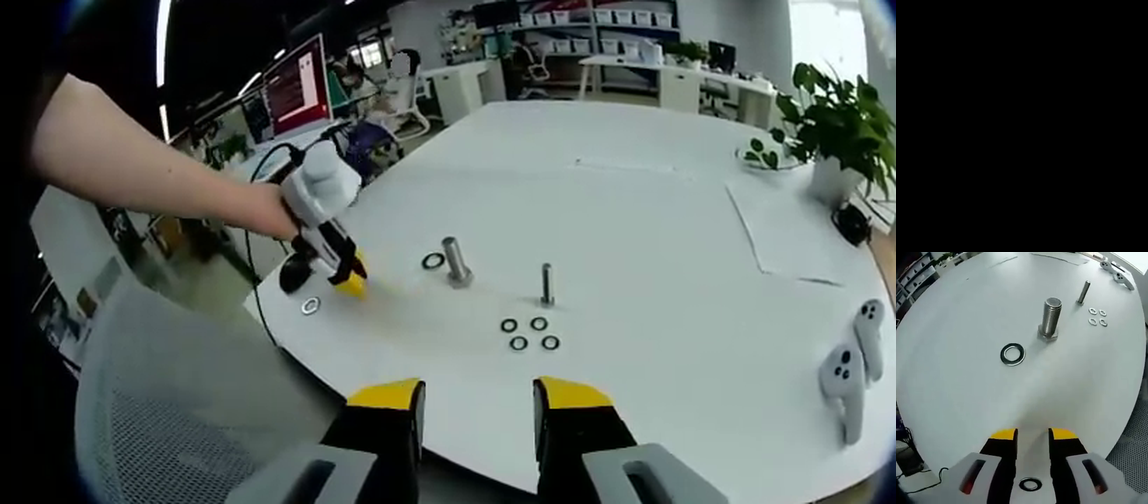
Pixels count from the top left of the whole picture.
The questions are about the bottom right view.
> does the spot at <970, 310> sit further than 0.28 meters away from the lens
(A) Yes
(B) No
(B) No
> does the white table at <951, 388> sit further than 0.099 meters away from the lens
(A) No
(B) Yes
(B) Yes
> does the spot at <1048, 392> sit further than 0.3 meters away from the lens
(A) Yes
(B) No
(B) No
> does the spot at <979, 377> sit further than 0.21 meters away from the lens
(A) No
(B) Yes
(A) No
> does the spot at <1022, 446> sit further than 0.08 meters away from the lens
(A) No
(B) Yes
(B) Yes
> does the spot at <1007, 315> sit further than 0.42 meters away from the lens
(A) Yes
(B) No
(B) No
